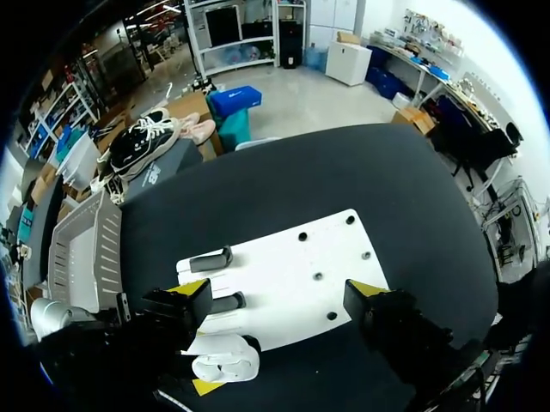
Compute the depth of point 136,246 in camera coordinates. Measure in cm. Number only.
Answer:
26.7
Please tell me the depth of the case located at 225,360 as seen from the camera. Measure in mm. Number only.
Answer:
90
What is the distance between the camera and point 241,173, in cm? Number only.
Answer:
32.2
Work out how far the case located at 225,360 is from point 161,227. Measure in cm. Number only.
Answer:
27.3
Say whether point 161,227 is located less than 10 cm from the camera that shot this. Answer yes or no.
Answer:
No
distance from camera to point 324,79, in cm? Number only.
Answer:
197.8
